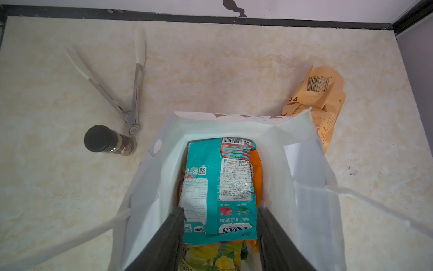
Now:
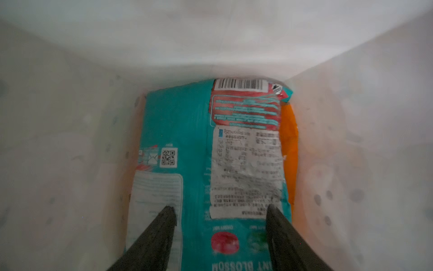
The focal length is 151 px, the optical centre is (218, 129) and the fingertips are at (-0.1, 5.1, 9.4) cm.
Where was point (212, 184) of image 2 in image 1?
[220, 184]
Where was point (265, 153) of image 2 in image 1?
[242, 170]
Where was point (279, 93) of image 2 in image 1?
[249, 145]
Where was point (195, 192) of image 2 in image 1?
[213, 187]
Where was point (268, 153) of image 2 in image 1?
[243, 169]
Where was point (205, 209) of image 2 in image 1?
[217, 196]
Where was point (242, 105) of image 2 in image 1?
[233, 150]
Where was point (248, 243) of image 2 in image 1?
[236, 211]
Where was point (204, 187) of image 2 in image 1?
[216, 185]
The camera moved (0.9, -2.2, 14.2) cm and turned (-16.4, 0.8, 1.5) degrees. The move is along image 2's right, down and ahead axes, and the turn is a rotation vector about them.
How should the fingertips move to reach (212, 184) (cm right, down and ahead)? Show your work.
Same point in image 1: (220, 184)
Lens distortion: small
Without the rotation = (220, 184) rotated by (16.4, -0.8, -1.5) degrees = (219, 138)
Parallax in y = 138 - 184 = -46 px
Pixels from centre = 138 - 129 = 9 px
Depth = (focal length · move down - pixels from centre · move ahead) / parallax = (151 · (-2.2) - 9 · 14.2) / (-46) = (-332.2 - 127.8) / (-46) = -460 / (-46) = 10.0 cm
Right of the camera ≈ -0.4 cm
Down from the camera ≈ 3.4 cm
From the fingertips = (right, down, depth) - fingertips = (-0.4, 3.4, 10.0) - (-0.1, 5.1, 9.4) = (-0.3, -1.7, 0.6) cm
Would closing now pinch that exact spot? maybe
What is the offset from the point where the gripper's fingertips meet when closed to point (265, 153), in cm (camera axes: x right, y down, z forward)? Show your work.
Same point in image 1: (242, 170)
Lens distortion: small, but non-square pixels can throw off triangulation
Estimated depth ≈ 9.7 cm
Right of the camera = (x - centre x) · depth / focal length = (265 - 218) · 9.7 / 151 = 3.0 cm
Down from the camera = (y - centre y) · depth / focal length = (153 - 129) · 9.7 / 151 = 1.5 cm
From the fingertips = (right, down, depth) - fingertips = (3.0, 1.5, 9.7) - (-0.1, 5.1, 9.4) = (3.1, -3.6, 0.3) cm
Would closing now pinch that exact spot? no
